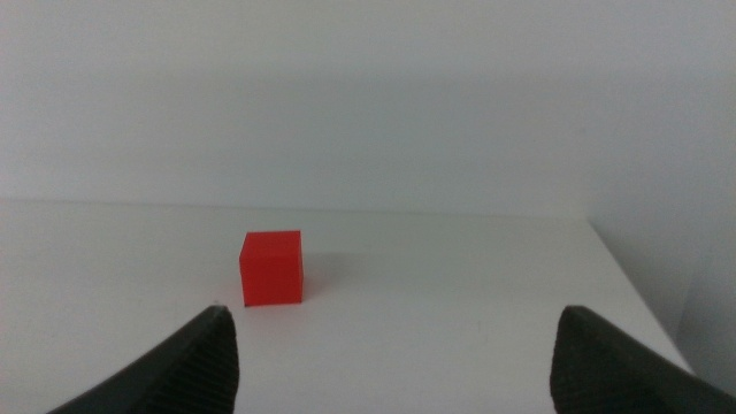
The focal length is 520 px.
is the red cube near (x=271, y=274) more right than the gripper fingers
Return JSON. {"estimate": false}
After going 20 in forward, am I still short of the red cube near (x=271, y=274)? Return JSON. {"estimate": false}
